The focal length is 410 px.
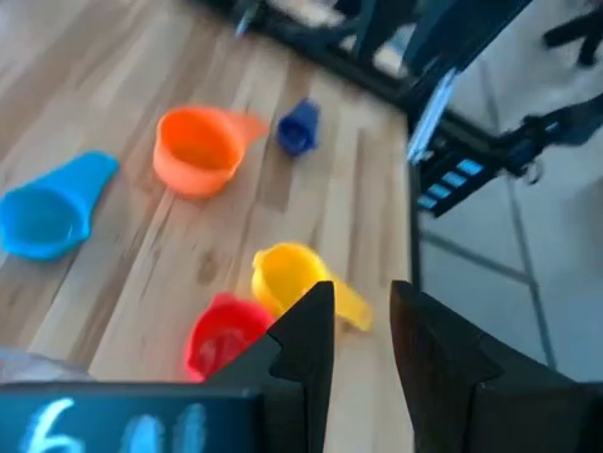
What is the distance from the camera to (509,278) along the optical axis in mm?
2101

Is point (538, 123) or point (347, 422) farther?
point (538, 123)

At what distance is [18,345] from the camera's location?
314 mm

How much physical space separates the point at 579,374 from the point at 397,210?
2.069 metres

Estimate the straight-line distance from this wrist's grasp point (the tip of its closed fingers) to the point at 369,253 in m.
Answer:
0.416

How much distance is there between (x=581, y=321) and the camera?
2.215m

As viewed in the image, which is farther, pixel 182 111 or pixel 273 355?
pixel 182 111

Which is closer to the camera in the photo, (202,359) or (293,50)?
(202,359)

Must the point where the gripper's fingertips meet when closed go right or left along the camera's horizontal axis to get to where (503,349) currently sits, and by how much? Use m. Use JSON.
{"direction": "right", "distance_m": 0.017}

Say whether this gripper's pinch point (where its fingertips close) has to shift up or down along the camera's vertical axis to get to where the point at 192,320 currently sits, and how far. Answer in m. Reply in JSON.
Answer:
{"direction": "down", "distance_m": 0.066}

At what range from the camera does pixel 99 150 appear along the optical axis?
1.381ft

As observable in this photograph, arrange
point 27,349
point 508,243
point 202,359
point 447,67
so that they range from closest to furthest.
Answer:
point 27,349, point 202,359, point 447,67, point 508,243

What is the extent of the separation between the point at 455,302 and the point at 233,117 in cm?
164.3

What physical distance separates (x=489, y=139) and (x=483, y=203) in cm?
171.5

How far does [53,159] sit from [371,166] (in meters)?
0.398

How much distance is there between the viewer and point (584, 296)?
2.370 meters

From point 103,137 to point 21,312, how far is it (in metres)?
0.190

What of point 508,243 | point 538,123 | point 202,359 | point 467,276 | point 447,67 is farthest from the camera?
point 508,243

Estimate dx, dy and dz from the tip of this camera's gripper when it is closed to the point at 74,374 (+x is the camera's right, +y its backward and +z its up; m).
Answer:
(-0.190, -0.212, -0.093)

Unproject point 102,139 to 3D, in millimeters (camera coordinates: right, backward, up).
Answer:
(-202, -429, 89)

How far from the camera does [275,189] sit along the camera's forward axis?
1.640ft

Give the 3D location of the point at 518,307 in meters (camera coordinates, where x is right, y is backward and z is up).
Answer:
(1.118, -2.015, -0.417)

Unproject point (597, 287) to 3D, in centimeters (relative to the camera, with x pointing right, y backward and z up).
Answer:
(192.1, -249.1, -39.5)

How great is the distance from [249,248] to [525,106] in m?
3.433

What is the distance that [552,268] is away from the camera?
2348mm

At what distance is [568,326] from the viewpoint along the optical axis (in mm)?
2144

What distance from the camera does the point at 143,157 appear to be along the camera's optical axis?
0.440 m
